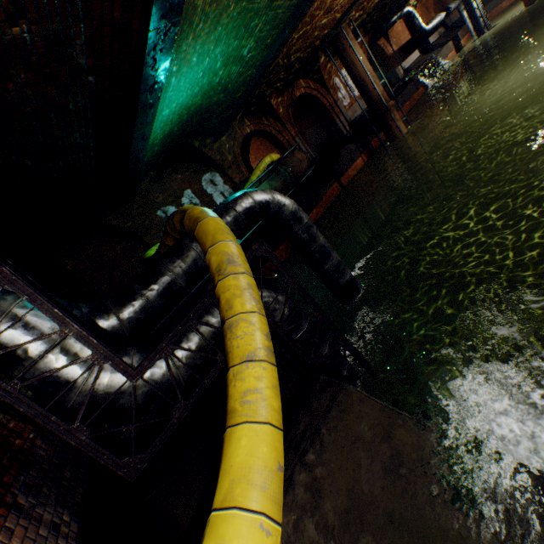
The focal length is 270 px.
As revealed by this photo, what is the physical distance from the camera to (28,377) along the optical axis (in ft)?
7.61

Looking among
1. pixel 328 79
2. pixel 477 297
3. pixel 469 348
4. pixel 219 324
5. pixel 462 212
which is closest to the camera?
pixel 219 324

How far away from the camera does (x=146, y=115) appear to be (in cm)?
532

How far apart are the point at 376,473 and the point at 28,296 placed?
3023 mm

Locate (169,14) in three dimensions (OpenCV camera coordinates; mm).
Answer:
(-1335, -3351, 3545)

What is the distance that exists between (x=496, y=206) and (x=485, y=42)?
20637 mm

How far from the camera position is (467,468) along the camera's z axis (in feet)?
5.44

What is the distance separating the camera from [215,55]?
21.4ft

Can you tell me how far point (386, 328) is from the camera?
6.20 meters

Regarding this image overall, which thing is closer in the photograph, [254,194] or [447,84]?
[254,194]

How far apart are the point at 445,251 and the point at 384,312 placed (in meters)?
3.91

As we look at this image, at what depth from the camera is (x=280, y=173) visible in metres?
9.66

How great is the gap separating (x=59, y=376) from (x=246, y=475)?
6.33 feet

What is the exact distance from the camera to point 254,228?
870 cm

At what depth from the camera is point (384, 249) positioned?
1395 cm

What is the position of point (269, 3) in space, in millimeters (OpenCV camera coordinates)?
(-48, -5997, 6082)

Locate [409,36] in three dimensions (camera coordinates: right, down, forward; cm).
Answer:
(1219, -2095, 2416)

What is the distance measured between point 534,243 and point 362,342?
651 cm

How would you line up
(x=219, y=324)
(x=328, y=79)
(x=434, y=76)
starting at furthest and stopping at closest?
(x=434, y=76), (x=328, y=79), (x=219, y=324)

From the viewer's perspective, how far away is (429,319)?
955 centimetres

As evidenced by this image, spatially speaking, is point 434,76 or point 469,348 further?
point 434,76

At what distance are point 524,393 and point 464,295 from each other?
3.81 m
